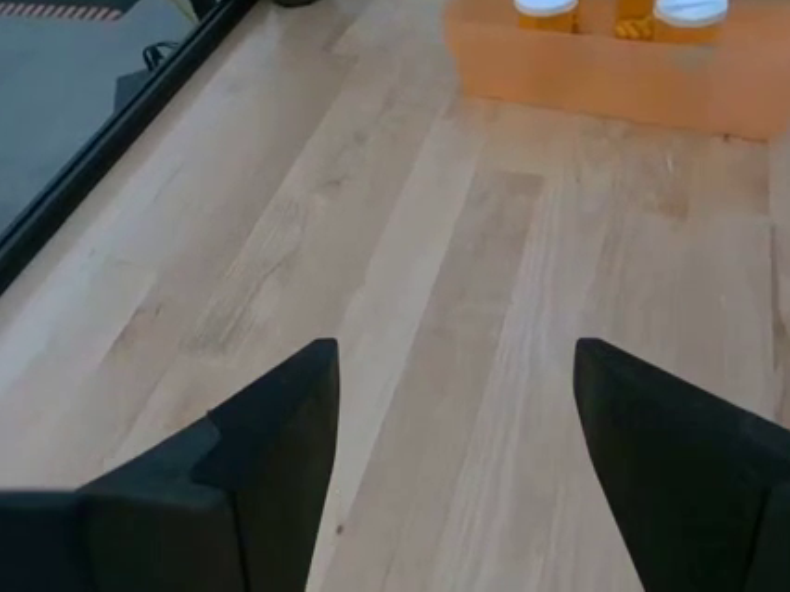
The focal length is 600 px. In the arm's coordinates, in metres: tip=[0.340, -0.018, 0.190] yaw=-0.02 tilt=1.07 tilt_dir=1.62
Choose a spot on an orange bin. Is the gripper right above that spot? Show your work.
Orange bin: pixel (727, 88)
Spot straight below the gripper: below the picture
Gap right in the picture ≈ 0.178 m
Gap up in the picture ≈ 0.278 m
Picture right, in the arm's axes = (cos(yaw), sin(yaw)) = (cos(-0.02), sin(-0.02)) = (1.000, -0.020)
Picture up, in the arm's axes = (-sin(yaw), cos(yaw)) = (0.020, 1.000)
Move = gap right * picture right + gap up * picture up = 0.178 * (1.000, -0.020) + 0.278 * (0.020, 1.000) = (0.184, 0.274) m
New position = tip + move = (0.340, -0.018) + (0.184, 0.274) = (0.524, 0.256) m
Distance to move = sqrt(0.184^2 + 0.274^2) = 0.330 m
Lined up (within 0.02 m)? 0.330 >= 0.02, so no
